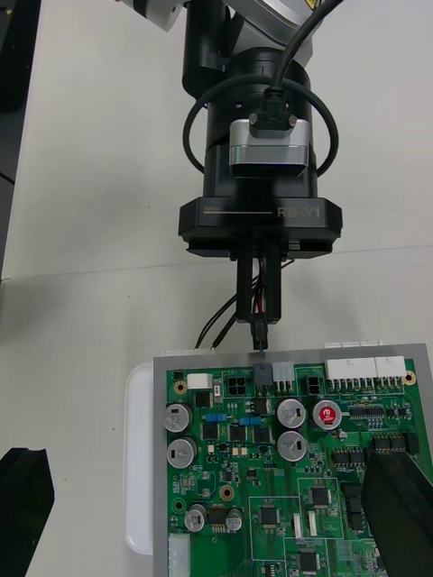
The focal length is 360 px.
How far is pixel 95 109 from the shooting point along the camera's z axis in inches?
21.03

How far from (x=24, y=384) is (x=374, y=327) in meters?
0.412

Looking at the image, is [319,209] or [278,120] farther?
[319,209]

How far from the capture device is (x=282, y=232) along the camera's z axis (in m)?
0.248

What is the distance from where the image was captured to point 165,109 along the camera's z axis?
514mm

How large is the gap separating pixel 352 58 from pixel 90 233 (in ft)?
1.436

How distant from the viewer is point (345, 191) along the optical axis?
0.436m

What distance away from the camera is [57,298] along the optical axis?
1.481 feet

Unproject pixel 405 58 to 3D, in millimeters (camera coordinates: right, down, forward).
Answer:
(265, -316, 478)

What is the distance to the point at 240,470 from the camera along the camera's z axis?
235 millimetres

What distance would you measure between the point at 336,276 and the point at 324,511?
0.832 ft

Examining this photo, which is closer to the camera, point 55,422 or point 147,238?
point 55,422

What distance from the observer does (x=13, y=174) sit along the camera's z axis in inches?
57.28

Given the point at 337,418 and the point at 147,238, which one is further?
the point at 147,238

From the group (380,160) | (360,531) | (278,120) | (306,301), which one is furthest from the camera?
(380,160)

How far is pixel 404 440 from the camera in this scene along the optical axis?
0.223m

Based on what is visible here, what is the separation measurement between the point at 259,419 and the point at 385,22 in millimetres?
580

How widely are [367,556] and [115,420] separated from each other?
0.275 m

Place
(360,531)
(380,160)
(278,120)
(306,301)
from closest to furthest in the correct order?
1. (278,120)
2. (360,531)
3. (306,301)
4. (380,160)

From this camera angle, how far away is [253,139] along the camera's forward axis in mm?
184

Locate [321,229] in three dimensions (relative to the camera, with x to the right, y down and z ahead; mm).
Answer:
(74, -40, 238)

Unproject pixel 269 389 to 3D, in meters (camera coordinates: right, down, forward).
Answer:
(0.039, 0.069, 0.242)

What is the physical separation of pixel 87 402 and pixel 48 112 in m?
0.445
